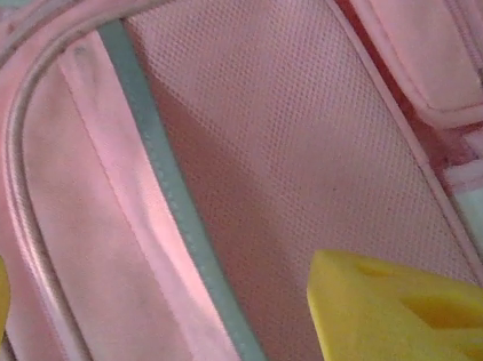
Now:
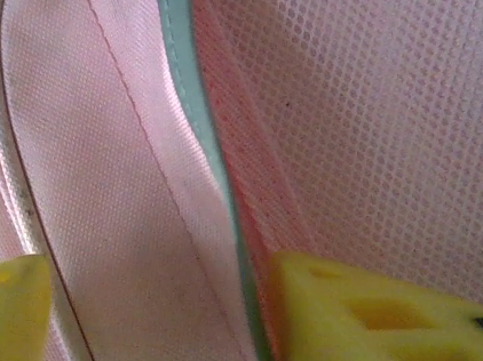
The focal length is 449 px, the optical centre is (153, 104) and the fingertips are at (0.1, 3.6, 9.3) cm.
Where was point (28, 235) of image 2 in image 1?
[43, 273]
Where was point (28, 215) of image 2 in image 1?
[41, 255]
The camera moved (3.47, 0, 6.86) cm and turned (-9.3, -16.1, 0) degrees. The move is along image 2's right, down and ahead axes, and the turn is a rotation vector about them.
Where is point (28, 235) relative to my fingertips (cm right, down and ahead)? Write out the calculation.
Match in image 1: (43, 273)
Lens distortion: small
Corrected for the turn = (43, 273) rotated by (9.3, 16.1, 0) degrees = (174, 190)
Disparity in x = 174 - 28 = 146 px
Pixels from centre = 174 - 153 = 21 px
Depth = (focal length · move right - pixels from centre · move ahead) / disparity = (449 · 3.47 - 21 · 6.86) / 146 = (1558.03 - 144.06) / 146 = 1413.97 / 146 = 9.7 cm
Right of the camera = (x - centre x) · depth / focal length = (28 - 153) · 9.7 / 449 = -2.7 cm
Down from the camera = (y - centre y) · depth / focal length = (235 - 104) · 9.7 / 449 = 2.8 cm
From the fingertips = (right, down, depth) - fingertips = (-2.7, 2.8, 9.7) - (0.1, 3.6, 9.3) = (-2.8, -0.8, 0.4) cm
Between the fingers? maybe
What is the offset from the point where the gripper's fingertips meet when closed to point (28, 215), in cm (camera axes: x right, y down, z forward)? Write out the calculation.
Match in image 1: (41, 255)
Lens distortion: small
Corrected for the turn = (41, 255) rotated by (9.3, 16.1, 0) degrees = (171, 174)
Disparity in x = 171 - 28 = 143 px
Pixels from centre = 171 - 153 = 18 px
Depth = (focal length · move right - pixels from centre · move ahead) / disparity = (449 · 3.47 - 18 · 6.86) / 143 = (1558.03 - 123.48) / 143 = 1434.55 / 143 = 10.0 cm
Right of the camera = (x - centre x) · depth / focal length = (28 - 153) · 10.0 / 449 = -2.8 cm
Down from the camera = (y - centre y) · depth / focal length = (215 - 104) · 10.0 / 449 = 2.5 cm
From the fingertips = (right, down, depth) - fingertips = (-2.8, 2.5, 10.0) - (0.1, 3.6, 9.3) = (-2.9, -1.1, 0.7) cm
Between the fingers? maybe
